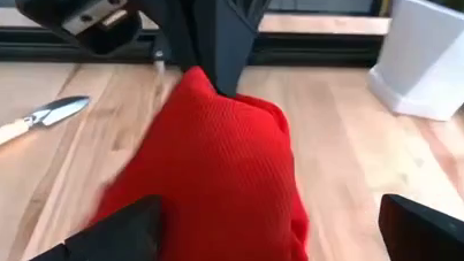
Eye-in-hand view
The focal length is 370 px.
From the gripper camera's point of view, where exactly is the glove? Please answer with x, y, z in centimeters using the axes x right, y down, z forward.
(-0.9, 0.5, 10.4)
